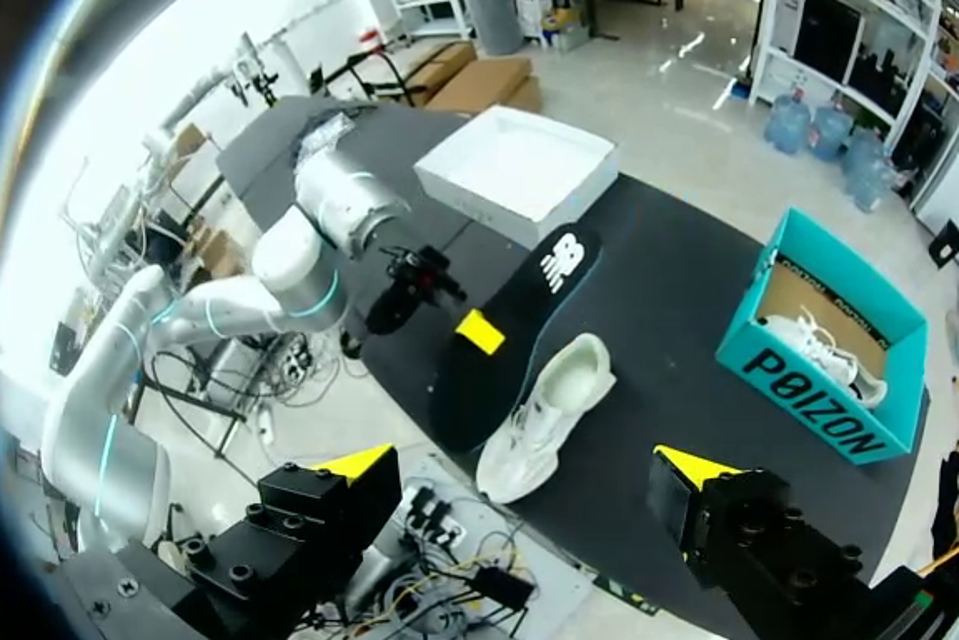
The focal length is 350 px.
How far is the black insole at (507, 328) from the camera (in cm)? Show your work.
Actual span ≈ 25.2 cm
Edges: (443, 445), (565, 225)
Apparent span = √((565 − 443)² + (445 − 225)²) = 252 px
Depth = focal length × actual span ÷ apparent span = 350 × 25.2 ÷ 252 = 35.0 cm
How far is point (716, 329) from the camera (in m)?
0.579
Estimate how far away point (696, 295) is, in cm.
61.1
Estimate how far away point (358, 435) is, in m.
1.398
